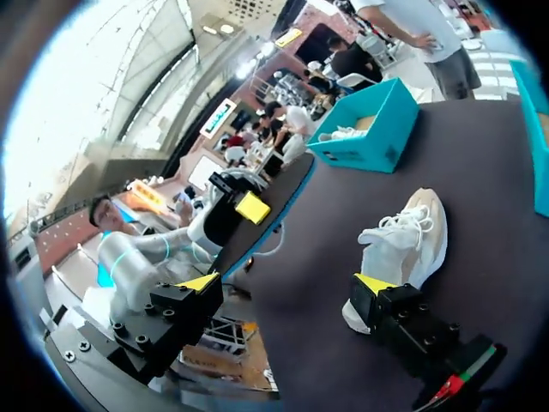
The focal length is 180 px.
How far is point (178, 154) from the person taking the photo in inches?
235.79

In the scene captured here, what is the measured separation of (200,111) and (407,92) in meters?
7.032

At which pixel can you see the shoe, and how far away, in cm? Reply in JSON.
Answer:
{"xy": [403, 239], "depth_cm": 19.8}

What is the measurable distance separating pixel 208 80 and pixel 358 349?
716.9cm

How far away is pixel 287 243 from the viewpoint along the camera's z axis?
27.54 inches

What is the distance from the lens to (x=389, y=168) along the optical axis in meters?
0.432

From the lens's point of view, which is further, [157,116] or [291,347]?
[157,116]

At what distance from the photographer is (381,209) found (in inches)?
16.24

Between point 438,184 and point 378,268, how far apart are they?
247 mm

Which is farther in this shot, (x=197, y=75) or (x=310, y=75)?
(x=197, y=75)

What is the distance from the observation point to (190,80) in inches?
172.55

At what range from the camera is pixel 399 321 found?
0.053m

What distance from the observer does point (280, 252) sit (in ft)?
2.329

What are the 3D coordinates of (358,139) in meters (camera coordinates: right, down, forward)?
(0.180, -0.181, 0.407)

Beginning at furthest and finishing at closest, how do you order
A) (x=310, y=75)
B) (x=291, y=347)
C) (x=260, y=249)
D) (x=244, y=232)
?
1. (x=310, y=75)
2. (x=260, y=249)
3. (x=291, y=347)
4. (x=244, y=232)

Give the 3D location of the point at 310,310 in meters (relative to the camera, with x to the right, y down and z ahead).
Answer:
(0.062, 0.257, 0.416)

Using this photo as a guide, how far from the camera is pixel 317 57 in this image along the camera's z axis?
4.407 metres

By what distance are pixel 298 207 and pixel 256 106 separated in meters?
6.210
